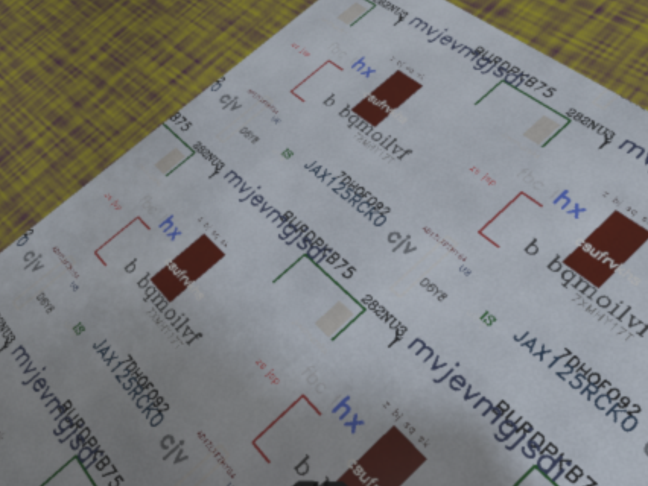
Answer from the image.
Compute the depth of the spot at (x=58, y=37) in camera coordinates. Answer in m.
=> 0.304 metres
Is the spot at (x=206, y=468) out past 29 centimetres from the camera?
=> No
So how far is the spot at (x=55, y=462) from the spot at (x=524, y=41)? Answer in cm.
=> 20.4 centimetres
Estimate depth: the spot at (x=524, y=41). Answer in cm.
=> 24.9 centimetres
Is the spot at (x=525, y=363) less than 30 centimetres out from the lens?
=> Yes
